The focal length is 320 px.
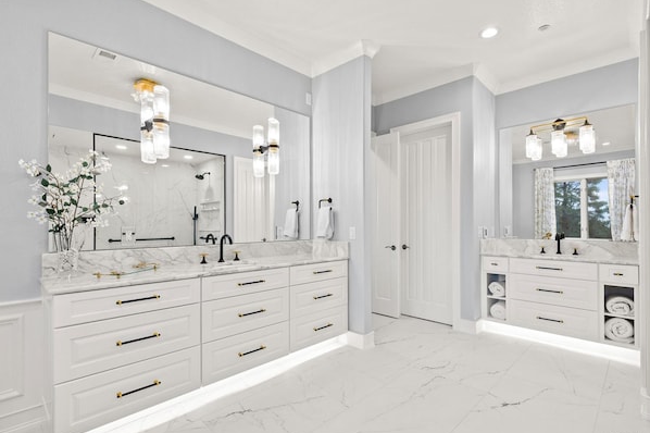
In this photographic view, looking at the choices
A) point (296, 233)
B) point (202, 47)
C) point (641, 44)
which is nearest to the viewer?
point (641, 44)

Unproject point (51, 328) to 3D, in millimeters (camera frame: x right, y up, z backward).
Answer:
(-1335, -545, -1588)

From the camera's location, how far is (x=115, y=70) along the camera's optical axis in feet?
7.40

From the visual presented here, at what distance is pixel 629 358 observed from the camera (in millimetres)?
2741

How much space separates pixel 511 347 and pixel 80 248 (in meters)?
3.67

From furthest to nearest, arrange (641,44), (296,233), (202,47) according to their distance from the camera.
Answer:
(296,233), (202,47), (641,44)

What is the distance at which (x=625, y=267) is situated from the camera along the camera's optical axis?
2.76 metres

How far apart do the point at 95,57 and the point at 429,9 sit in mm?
2520

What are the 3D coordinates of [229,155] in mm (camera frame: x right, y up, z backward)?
(-851, 550, -2896)

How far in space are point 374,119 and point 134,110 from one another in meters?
2.96

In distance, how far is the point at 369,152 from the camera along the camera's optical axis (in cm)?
312

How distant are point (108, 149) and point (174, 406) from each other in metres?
1.77

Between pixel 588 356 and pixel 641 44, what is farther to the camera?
pixel 588 356

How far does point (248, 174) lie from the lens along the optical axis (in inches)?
118

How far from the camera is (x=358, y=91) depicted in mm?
3130

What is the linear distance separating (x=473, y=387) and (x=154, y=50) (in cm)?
339

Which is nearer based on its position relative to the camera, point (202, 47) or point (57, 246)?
point (57, 246)

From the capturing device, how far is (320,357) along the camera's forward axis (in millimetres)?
2870

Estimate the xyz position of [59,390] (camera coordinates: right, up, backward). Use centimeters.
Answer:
(-129, -84, -158)

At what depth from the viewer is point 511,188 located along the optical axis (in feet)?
12.4

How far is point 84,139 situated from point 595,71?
4.65 metres

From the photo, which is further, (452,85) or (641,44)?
(452,85)

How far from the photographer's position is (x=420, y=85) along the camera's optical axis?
3.92 metres
